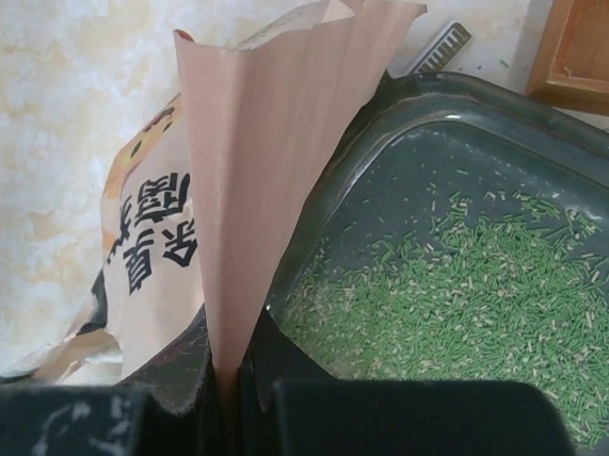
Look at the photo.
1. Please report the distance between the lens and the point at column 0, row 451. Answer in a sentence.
The depth of the point at column 0, row 451 is 3cm.
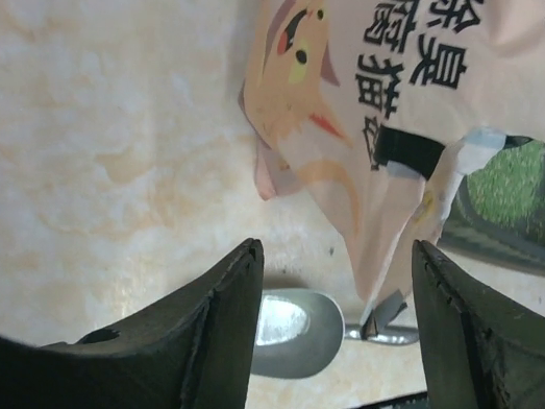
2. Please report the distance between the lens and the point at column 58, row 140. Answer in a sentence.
The depth of the point at column 58, row 140 is 36cm.
